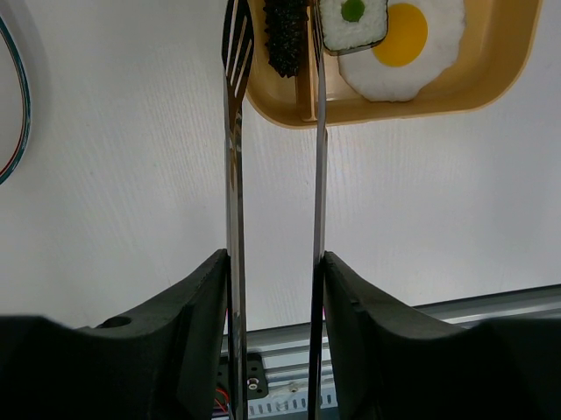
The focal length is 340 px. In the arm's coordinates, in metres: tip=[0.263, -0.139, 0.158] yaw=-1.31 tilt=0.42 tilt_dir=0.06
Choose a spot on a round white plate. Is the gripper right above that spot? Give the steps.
Round white plate: at (14, 89)
Spot straight below the gripper: (263, 157)
Gap right in the image ~ -0.174 m
Gap up in the image ~ 0.054 m
Image right, in the arm's axes = (cos(yaw), sin(yaw)) = (cos(-1.31), sin(-1.31)) = (0.258, -0.966)
Image up, in the arm's axes = (-sin(yaw), cos(yaw)) = (0.966, 0.258)
Move = gap right * image right + gap up * image up = -0.174 * (0.258, -0.966) + 0.054 * (0.966, 0.258) = (0.007, 0.182) m
New position = tip + move = (0.263, -0.139) + (0.007, 0.182) = (0.270, 0.043) m
Distance to move = sqrt(0.007**2 + 0.182**2) = 0.182 m
Lined up (within 0.02 m)? 0.182 >= 0.02, so no
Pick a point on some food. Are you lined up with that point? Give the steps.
Food: at (353, 24)
Spot straight below the gripper: (263, 157)
Gap right in the image ~ 0.056 m
Gap up in the image ~ 0.097 m
Image right, in the arm's axes = (cos(yaw), sin(yaw)) = (cos(-1.31), sin(-1.31)) = (0.258, -0.966)
Image up, in the arm's axes = (-sin(yaw), cos(yaw)) = (0.966, 0.258)
Move = gap right * image right + gap up * image up = 0.056 * (0.258, -0.966) + 0.097 * (0.966, 0.258) = (0.108, -0.029) m
New position = tip + move = (0.263, -0.139) + (0.108, -0.029) = (0.371, -0.168) m
Distance to move = sqrt(0.108**2 + (-0.029)**2) = 0.112 m
Lined up (within 0.02 m)? 0.112 >= 0.02, so no
